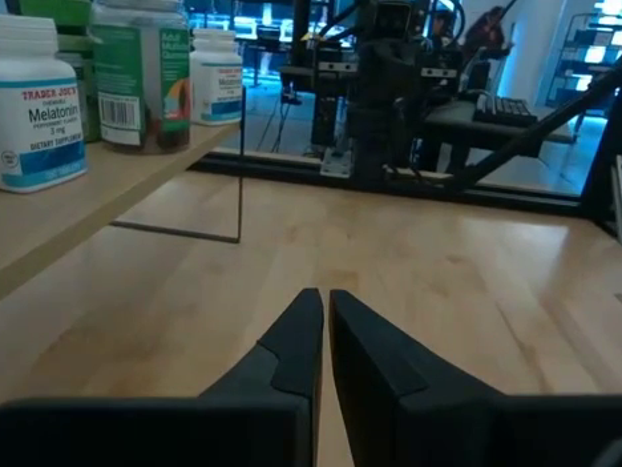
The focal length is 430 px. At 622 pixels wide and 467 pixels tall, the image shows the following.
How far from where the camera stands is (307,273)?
0.465 metres

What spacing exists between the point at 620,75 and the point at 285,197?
51.4 cm

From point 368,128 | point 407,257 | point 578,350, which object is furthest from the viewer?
point 368,128

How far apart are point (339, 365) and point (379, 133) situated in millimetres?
657

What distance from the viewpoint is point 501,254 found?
562mm

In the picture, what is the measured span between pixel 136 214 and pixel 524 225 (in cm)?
56.4

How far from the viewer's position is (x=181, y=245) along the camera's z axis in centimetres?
49.2

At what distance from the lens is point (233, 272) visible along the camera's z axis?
0.451 meters

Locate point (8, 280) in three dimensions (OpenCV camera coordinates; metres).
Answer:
(-0.114, 0.018, 0.155)

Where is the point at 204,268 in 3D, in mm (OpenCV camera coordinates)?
(-114, 37, 450)

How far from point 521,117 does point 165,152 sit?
1.002 meters

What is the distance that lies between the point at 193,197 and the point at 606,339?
0.524 meters

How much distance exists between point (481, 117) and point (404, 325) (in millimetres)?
854

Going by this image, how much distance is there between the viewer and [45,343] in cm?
32.1

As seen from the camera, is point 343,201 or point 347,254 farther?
point 343,201

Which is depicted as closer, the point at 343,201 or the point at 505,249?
the point at 505,249

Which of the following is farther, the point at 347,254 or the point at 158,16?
the point at 347,254

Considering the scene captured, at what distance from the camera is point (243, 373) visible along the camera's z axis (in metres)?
0.064

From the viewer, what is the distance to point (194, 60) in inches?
15.01

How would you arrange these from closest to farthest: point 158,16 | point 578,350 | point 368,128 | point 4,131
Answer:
1. point 4,131
2. point 158,16
3. point 578,350
4. point 368,128

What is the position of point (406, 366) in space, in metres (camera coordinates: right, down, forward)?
(0.014, 0.020, 0.067)

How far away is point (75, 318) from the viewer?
0.352 metres

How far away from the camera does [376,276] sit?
1.560 feet
